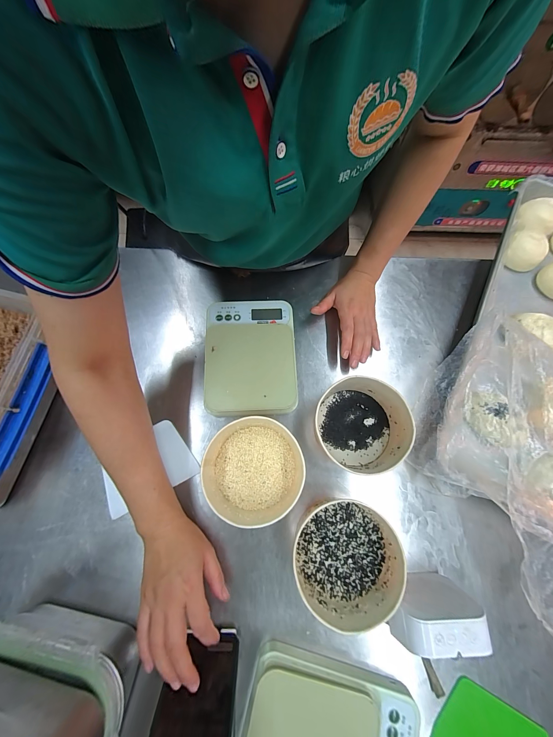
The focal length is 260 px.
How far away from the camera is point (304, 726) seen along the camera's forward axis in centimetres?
29.9

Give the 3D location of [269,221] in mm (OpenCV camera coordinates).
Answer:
(-7, -145, 260)

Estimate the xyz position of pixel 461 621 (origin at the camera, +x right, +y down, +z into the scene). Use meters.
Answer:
(0.192, 0.263, 0.274)

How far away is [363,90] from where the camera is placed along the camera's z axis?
0.187m

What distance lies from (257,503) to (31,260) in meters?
0.361

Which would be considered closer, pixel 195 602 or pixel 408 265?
pixel 195 602

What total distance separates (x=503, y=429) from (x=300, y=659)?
0.401 meters

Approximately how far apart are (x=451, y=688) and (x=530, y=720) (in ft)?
0.302

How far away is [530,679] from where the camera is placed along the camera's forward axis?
1.085ft

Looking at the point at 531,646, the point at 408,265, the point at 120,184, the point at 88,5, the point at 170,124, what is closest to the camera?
the point at 88,5

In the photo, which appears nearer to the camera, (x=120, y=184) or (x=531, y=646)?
(x=120, y=184)

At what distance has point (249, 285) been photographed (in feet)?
1.597

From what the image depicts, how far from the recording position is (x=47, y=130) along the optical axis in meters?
0.152

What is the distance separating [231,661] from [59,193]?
0.488 m

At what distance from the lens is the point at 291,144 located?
0.209m

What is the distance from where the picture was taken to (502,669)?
335mm

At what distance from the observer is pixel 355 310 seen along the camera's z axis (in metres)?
0.430

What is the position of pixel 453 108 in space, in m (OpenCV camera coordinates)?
(0.174, -0.256, 0.260)

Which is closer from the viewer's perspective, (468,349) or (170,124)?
(170,124)

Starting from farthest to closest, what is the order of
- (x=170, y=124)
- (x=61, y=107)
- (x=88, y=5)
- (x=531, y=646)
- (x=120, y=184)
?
(x=531, y=646) → (x=120, y=184) → (x=170, y=124) → (x=61, y=107) → (x=88, y=5)

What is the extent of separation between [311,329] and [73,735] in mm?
504

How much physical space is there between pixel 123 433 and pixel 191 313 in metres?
0.251

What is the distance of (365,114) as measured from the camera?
19.8 centimetres
